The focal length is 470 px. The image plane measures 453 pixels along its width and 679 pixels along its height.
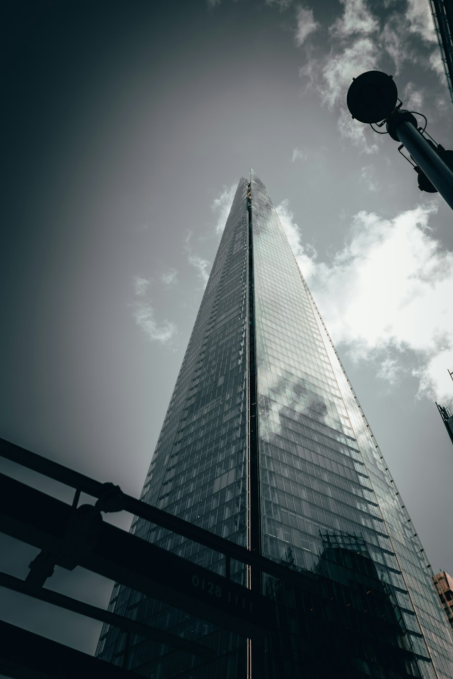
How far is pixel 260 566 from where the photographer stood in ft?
29.0

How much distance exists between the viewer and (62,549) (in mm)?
7220

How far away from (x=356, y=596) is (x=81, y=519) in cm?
5198

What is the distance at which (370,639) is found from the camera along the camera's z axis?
4635 cm

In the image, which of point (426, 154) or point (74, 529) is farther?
point (426, 154)

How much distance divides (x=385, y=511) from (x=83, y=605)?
66.1m

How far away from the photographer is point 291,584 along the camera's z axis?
8914mm

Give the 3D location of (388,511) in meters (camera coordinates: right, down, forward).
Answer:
(23.48, 24.86, 68.34)

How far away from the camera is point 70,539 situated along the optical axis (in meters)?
7.01

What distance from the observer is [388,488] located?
7571 centimetres

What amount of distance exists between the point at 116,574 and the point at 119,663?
172 feet

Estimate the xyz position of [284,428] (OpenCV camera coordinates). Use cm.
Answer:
(829, 1268, 6742)

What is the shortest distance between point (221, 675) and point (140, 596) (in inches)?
742

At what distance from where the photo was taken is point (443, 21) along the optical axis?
89.8 ft

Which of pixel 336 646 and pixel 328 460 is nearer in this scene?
pixel 336 646

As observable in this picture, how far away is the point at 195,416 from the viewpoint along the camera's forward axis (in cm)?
7992

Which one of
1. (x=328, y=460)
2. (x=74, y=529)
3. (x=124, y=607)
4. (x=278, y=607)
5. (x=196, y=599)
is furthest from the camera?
(x=328, y=460)

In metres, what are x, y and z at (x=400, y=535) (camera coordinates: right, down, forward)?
(24.27, 27.38, 66.03)

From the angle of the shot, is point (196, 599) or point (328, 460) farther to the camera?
point (328, 460)

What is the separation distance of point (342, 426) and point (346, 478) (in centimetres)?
1244

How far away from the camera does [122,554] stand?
26.2ft

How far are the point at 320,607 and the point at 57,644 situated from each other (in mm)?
43187

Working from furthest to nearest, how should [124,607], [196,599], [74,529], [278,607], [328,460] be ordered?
[328,460]
[124,607]
[278,607]
[196,599]
[74,529]
